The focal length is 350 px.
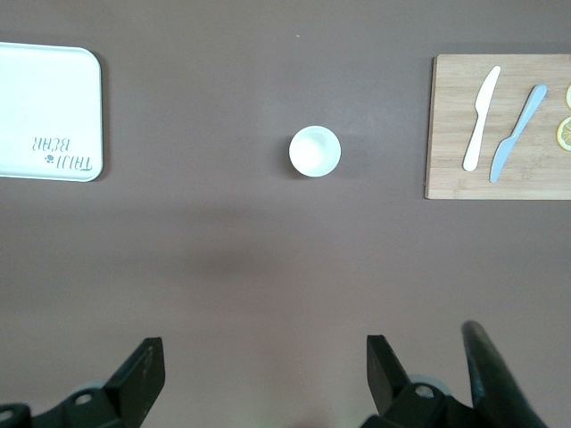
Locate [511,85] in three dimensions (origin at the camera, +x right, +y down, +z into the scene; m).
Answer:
(0.371, -0.216, 0.565)

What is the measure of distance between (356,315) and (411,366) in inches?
6.01

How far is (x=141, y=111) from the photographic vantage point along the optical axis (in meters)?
0.59

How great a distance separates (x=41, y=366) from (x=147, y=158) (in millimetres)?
462

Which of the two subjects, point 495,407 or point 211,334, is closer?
point 495,407

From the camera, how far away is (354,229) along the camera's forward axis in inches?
24.40

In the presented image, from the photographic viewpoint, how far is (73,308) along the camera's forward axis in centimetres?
64.6

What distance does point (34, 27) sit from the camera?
22.38 inches

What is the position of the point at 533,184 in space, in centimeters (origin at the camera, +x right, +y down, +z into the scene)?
(42.7, -5.4, 59.2)

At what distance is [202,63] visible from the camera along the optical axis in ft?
1.89

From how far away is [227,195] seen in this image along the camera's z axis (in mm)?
611

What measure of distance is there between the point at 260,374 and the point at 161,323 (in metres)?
0.21

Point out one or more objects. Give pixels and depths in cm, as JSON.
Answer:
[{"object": "wooden cutting board", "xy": [500, 134], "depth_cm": 57.8}, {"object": "cream bear tray", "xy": [49, 111], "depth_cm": 58.9}]

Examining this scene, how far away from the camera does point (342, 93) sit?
58.4cm

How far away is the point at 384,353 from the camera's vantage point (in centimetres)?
12.9

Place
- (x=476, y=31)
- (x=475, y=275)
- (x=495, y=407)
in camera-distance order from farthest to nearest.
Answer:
(x=475, y=275) → (x=476, y=31) → (x=495, y=407)

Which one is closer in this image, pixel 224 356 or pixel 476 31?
pixel 476 31

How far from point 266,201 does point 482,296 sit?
1.437 feet
